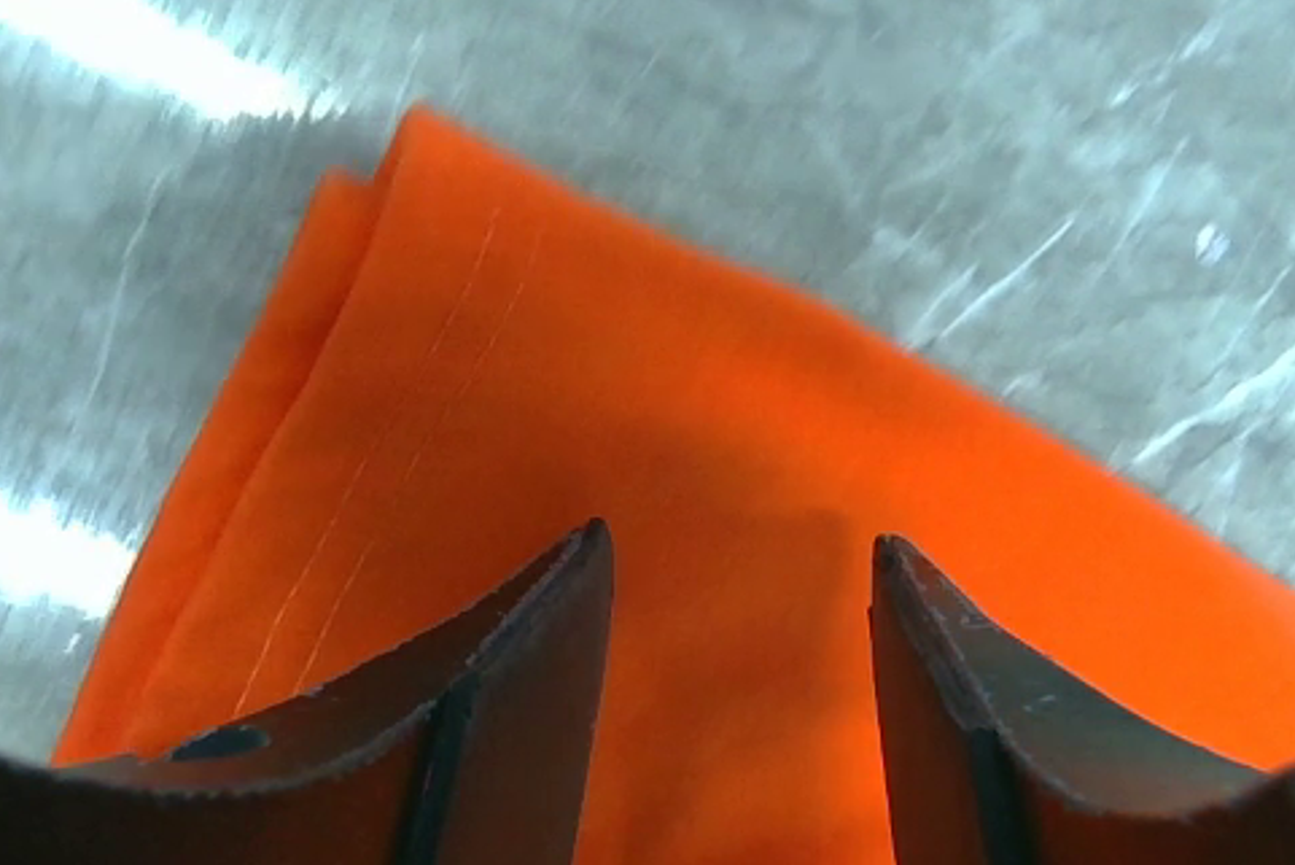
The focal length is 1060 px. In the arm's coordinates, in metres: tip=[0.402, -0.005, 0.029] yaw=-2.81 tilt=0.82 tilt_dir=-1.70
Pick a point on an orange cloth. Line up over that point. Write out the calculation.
Orange cloth: pixel (488, 362)
Spot straight below the gripper: (702, 531)
Error right in the image ≈ -0.032 m
Error up in the image ≈ 0.027 m
Image right, in the arm's axes = (cos(yaw), sin(yaw)) = (cos(-2.81), sin(-2.81)) = (-0.946, -0.326)
Image up, in the arm's axes = (-sin(yaw), cos(yaw)) = (0.326, -0.946)
Move = error right × image right + error up × image up = -0.032 × (-0.946, -0.326) + 0.027 × (0.326, -0.946) = (0.039, -0.015) m
New position = tip + move = (0.402, -0.005) + (0.039, -0.015) = (0.441, -0.020) m
Distance to move = √(0.039² + (-0.015)²) = 0.042 m
Lined up to begin with (within 0.02 m)? 0.042 ≥ 0.02, so no
